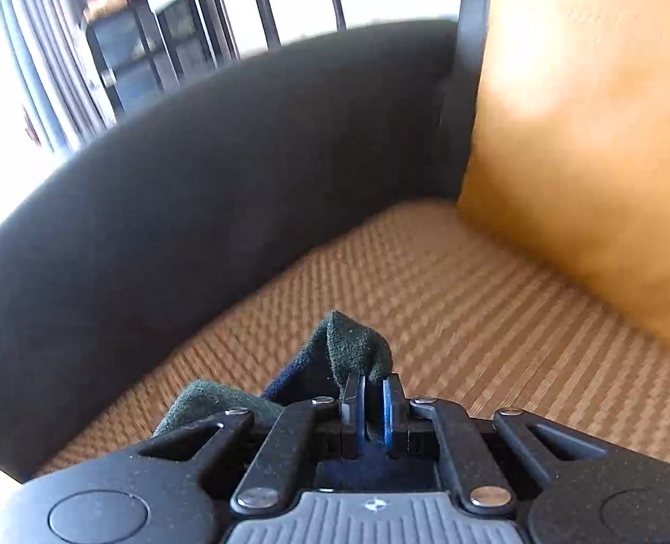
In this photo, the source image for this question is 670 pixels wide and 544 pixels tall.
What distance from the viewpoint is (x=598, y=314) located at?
30.5 cm

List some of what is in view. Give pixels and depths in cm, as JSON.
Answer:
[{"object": "orange cushion", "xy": [629, 158], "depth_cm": 22.6}, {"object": "woven seat", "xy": [471, 304], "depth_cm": 35.1}]

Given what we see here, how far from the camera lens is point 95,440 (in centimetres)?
32.4

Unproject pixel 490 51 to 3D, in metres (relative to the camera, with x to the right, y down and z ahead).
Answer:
(0.149, -0.226, 0.327)

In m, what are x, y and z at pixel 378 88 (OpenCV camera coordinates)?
(0.049, -0.226, 0.443)

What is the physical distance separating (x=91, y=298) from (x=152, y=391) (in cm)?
11.4

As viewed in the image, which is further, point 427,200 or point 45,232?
point 427,200

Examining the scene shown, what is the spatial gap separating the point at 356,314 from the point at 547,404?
0.194m

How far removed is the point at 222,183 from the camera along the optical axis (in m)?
0.390

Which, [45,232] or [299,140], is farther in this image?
[299,140]

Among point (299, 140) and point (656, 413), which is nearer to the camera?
point (656, 413)

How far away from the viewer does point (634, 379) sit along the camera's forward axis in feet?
0.813

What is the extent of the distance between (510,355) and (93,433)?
16.54 inches

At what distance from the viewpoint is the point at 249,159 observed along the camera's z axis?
0.396 metres

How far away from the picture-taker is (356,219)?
49.3 cm

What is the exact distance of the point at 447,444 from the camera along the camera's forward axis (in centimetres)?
7.1

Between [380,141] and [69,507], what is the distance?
1.583ft

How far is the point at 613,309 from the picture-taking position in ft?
0.964
